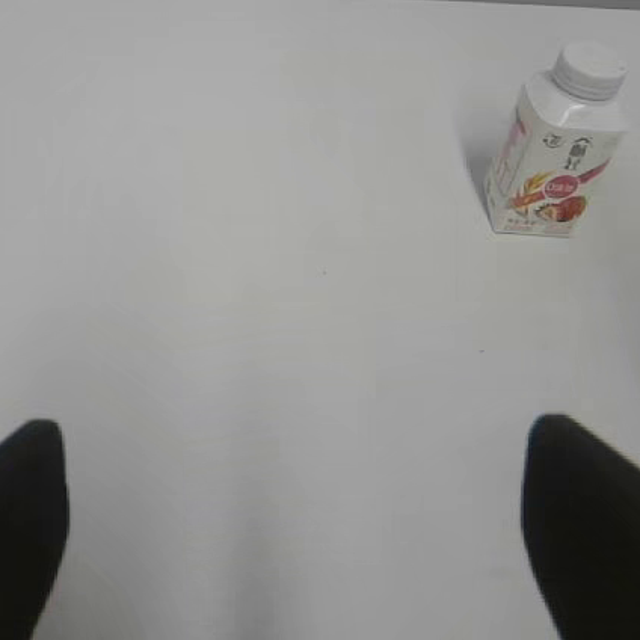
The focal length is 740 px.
After mirroring the image left-to-right, on which side of the gripper, right or left, would the bottle seen at (x=569, y=127) sit?
Answer:
Left.
Shifting the gripper to the camera's right: is that moving closer to the cap seen at (x=589, y=70)?
Answer:
Yes.
Panning which way, right or left, would be sensible if you want the bottle seen at (x=569, y=127) centred in the shot?
Answer:
Right.
